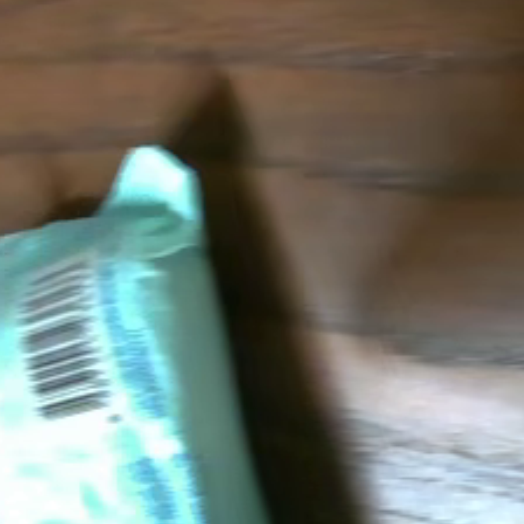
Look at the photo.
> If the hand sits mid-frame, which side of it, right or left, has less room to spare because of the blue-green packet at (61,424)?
left
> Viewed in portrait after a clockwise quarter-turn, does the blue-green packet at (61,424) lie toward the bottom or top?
top
